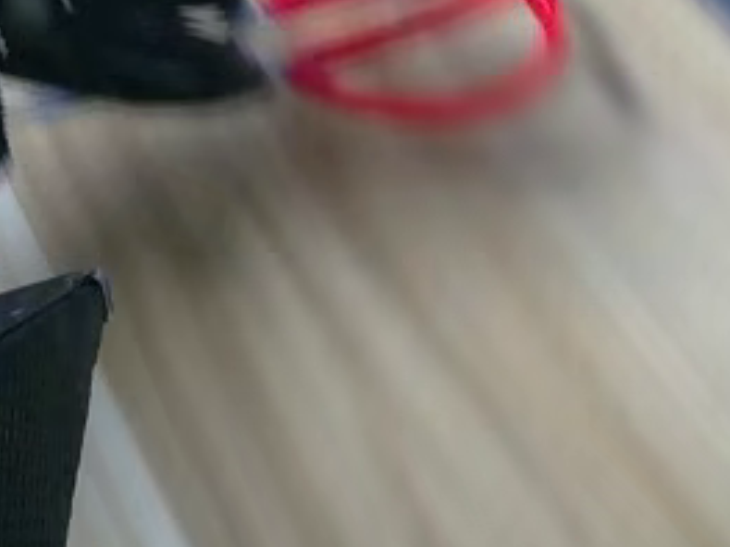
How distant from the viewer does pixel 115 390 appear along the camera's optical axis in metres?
0.32

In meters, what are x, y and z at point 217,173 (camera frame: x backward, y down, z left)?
(-0.354, -0.032, 0.047)

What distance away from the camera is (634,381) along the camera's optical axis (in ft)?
1.05

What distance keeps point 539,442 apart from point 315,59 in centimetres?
14.6

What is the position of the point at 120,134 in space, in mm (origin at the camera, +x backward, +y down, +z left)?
(-363, -46, 80)

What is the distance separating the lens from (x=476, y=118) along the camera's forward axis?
365 millimetres

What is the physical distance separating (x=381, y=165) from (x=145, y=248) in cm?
7.9

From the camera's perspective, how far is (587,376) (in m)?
0.32

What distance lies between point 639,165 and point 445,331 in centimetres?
8.9

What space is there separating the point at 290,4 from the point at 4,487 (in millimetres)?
289

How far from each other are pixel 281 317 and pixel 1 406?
0.25 metres

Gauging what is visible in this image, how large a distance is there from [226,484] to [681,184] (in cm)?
17.2

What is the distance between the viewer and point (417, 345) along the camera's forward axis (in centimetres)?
32.4

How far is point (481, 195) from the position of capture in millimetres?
350

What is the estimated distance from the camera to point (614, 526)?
29.9cm

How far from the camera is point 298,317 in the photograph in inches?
12.94

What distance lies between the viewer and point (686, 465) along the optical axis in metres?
0.31

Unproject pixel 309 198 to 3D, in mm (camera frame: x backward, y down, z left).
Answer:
(-349, -24, 17)
